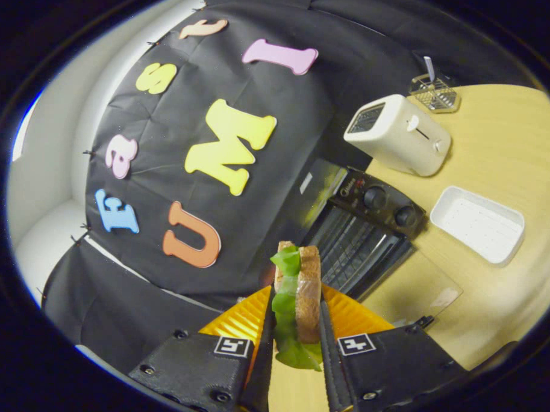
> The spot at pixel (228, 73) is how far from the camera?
Approx. 58.1cm.
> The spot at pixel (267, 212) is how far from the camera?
Approx. 76.8cm.
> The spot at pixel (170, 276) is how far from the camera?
Approx. 93.1cm.
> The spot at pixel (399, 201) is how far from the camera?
Approx. 25.0cm.
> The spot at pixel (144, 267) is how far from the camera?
Approx. 93.0cm.
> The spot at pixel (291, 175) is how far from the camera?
Approx. 70.5cm.
